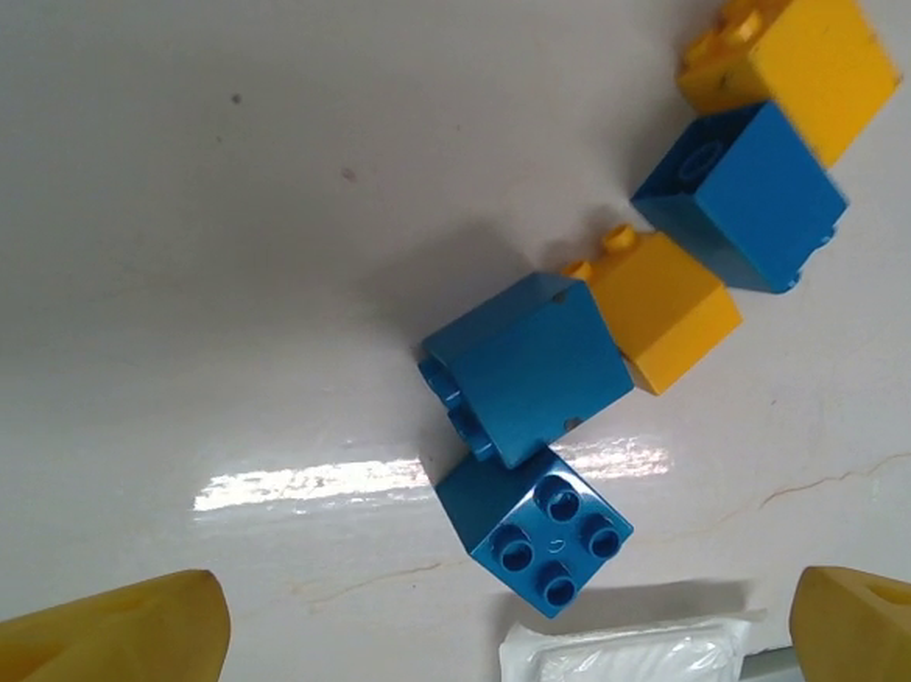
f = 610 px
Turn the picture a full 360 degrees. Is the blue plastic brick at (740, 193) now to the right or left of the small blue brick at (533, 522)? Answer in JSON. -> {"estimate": "right"}
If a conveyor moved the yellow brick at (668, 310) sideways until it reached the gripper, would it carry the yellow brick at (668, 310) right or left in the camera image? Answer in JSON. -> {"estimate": "left"}
